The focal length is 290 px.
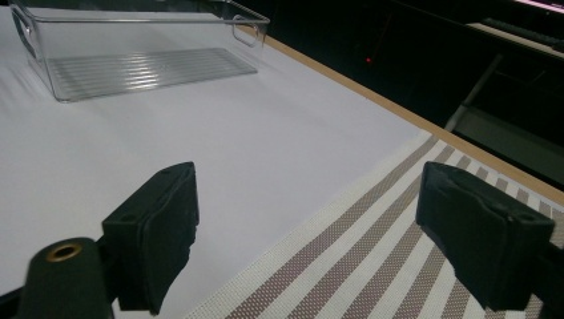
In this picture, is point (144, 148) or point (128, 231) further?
point (144, 148)

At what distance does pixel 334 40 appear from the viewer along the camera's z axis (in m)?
1.486

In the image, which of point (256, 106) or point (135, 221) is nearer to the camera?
point (135, 221)

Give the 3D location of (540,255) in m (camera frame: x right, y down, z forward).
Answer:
(0.055, 0.021, 0.062)

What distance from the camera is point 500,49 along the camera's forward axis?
0.867m

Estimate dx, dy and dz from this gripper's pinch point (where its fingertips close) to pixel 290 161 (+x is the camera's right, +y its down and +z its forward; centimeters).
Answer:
(0.0, -0.5, 16.2)

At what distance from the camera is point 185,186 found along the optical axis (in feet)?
0.280

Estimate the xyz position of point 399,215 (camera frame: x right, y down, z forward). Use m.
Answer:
(0.102, 0.049, 0.249)

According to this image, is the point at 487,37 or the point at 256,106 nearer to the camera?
the point at 256,106

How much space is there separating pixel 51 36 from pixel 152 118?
0.097 metres

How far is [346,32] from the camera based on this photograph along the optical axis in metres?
1.439

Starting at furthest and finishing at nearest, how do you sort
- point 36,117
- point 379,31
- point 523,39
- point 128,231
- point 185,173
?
point 379,31 > point 523,39 > point 36,117 > point 185,173 > point 128,231

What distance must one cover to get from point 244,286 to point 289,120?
20.7 cm

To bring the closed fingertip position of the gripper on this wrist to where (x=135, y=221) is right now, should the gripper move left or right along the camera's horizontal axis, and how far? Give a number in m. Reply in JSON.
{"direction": "left", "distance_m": 0.040}

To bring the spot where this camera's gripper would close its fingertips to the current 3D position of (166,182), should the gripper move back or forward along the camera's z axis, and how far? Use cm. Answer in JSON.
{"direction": "back", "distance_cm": 3.2}

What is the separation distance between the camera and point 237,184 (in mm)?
235

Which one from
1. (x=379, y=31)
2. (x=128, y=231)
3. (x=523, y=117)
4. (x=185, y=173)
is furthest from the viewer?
(x=379, y=31)

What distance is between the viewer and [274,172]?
10.14 inches

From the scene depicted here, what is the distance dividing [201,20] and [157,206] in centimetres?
29.5

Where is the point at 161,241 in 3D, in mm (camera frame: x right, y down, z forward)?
(-29, 20, 70)

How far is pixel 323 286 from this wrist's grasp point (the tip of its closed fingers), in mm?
101

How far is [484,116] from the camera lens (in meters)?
1.422

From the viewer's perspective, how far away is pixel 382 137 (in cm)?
35.5

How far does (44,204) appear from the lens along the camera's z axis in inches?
7.10

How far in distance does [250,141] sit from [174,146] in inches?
2.80

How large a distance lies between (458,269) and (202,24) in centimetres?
35.0

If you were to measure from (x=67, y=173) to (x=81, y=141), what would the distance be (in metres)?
0.038
